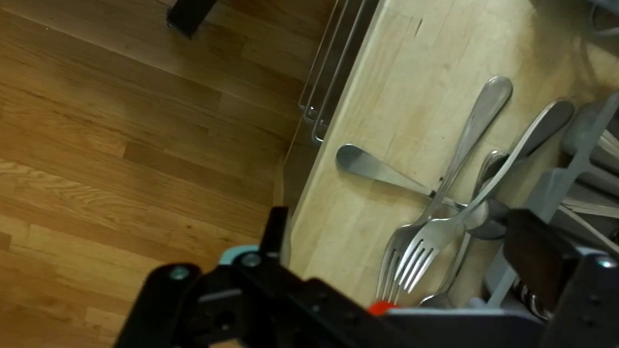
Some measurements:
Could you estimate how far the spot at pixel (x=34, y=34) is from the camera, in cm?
110.0 centimeters.
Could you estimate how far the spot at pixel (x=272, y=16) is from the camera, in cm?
111.7 centimeters.
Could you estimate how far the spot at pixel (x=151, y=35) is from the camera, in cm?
111.3 centimeters.
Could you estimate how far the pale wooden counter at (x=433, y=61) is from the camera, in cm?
29.3 centimeters.
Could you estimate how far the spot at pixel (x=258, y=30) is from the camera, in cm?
112.4 centimeters.
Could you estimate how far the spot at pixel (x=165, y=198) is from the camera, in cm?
124.0 centimeters.
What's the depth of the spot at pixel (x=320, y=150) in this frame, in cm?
31.8 centimeters.
